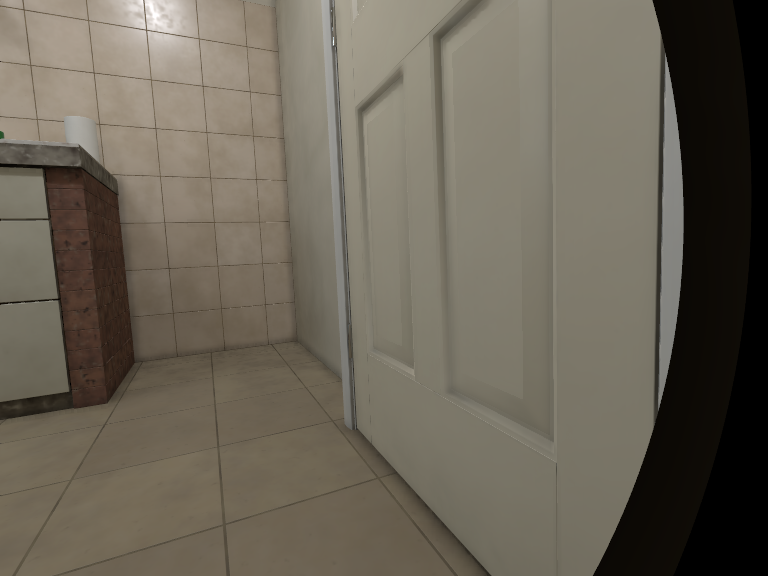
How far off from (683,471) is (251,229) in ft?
7.326

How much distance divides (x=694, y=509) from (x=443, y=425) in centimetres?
68.7

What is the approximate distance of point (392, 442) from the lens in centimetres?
86.4

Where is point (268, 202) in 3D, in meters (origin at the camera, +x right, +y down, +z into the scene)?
(-0.627, -0.464, 2.132)

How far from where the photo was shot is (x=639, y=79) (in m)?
0.330

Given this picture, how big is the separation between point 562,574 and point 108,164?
221.5 cm

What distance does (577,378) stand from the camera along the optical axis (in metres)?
0.410

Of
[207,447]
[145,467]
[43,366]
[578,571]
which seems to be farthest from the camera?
[43,366]

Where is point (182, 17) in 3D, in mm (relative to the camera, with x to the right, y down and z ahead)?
(-979, -1315, 1910)

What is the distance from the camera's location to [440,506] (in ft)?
2.274

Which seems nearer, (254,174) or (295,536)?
(295,536)

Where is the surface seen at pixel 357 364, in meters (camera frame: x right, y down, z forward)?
(-0.070, 0.201, 1.033)

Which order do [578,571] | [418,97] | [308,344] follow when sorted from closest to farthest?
[578,571] < [418,97] < [308,344]

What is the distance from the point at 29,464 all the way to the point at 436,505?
1.008 metres

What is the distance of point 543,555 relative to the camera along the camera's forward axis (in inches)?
18.69

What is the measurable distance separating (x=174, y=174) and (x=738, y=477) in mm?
2262

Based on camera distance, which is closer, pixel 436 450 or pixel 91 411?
pixel 436 450

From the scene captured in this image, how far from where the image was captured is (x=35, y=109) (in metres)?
1.705

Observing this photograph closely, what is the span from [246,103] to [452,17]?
179.8 cm

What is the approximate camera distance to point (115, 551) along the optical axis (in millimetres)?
665

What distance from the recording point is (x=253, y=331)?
2.143 m

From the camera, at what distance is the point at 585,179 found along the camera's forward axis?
0.384 metres
